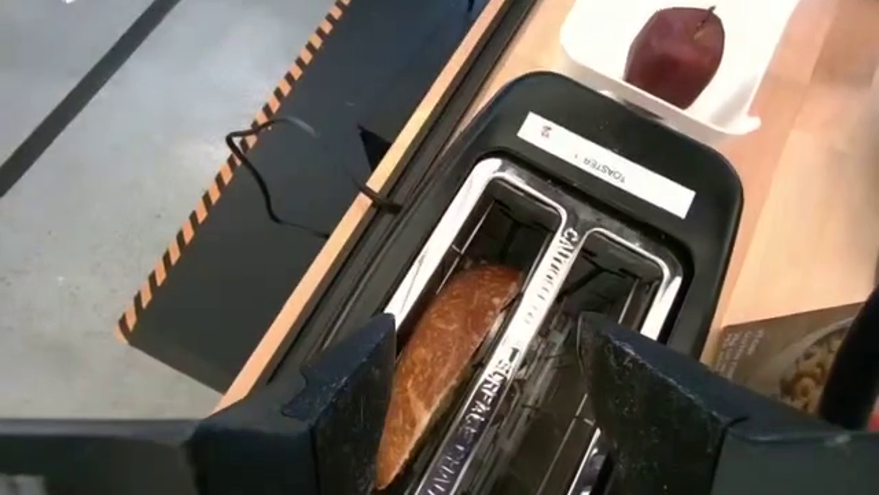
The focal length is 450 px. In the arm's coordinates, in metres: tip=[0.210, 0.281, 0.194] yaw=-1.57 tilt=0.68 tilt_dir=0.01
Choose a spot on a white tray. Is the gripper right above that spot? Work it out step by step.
White tray: at (756, 35)
Where the gripper would land: (475, 351)
Gap right in the image ≈ 0.230 m
Gap up in the image ≈ 0.251 m
Image right, in the arm's axes = (cos(yaw), sin(yaw)) = (cos(-1.57), sin(-1.57)) = (0.001, -1.000)
Image up, in the arm's axes = (-sin(yaw), cos(yaw)) = (1.000, 0.001)
Move = gap right × image right + gap up × image up = 0.230 × (0.001, -1.000) + 0.251 × (1.000, 0.001) = (0.251, -0.230) m
New position = tip + move = (0.210, 0.281) + (0.251, -0.230) = (0.461, 0.051) m
Length of the move = √(0.251² + (-0.230)²) = 0.340 m
Lined up (within 0.02 m)? 0.340 ≥ 0.02, so no
